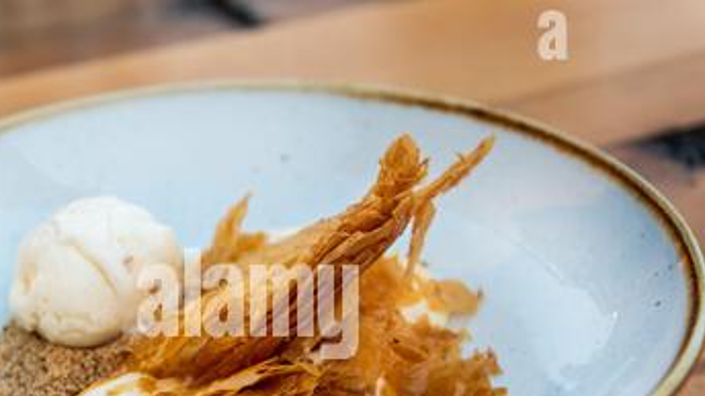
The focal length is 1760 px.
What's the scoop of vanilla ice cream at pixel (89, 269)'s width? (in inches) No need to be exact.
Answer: The scoop of vanilla ice cream at pixel (89, 269): about 2 inches.
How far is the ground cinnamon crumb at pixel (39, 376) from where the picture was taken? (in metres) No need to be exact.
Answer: Roughly 0.48 metres.
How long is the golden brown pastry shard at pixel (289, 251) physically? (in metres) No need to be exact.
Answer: 0.11 metres, roughly.
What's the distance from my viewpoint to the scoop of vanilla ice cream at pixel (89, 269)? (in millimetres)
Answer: About 499 millimetres from the camera.
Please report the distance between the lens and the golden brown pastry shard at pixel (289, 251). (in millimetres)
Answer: I'd say 472 millimetres.
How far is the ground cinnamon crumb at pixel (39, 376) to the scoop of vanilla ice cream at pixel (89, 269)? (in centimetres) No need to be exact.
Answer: I get 4 centimetres.
